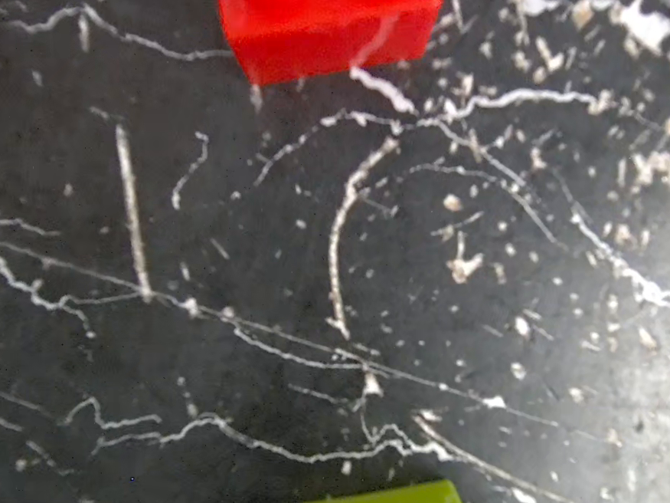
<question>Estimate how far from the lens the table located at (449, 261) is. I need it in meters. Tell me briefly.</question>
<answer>About 0.094 metres from the camera.</answer>
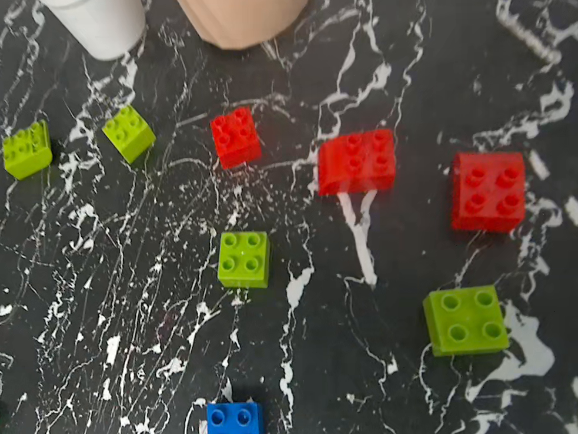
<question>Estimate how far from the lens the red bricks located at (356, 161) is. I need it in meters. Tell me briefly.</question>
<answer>About 0.283 metres from the camera.</answer>
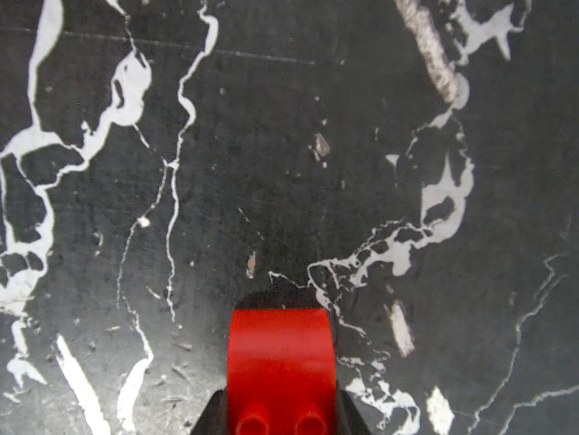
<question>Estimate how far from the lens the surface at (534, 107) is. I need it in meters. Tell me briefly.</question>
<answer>About 0.103 metres from the camera.</answer>
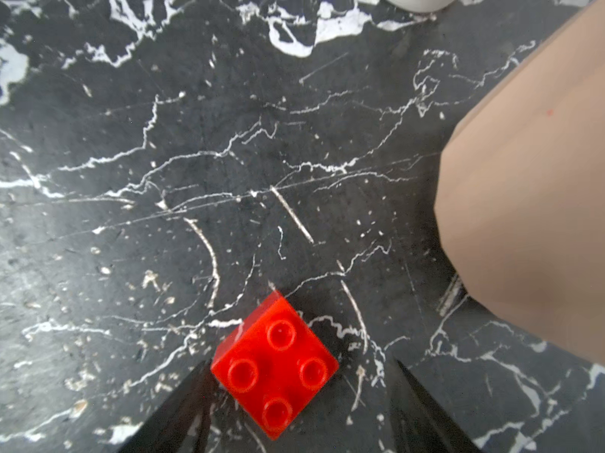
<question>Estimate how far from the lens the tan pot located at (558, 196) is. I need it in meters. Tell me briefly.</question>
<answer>About 0.065 metres from the camera.</answer>
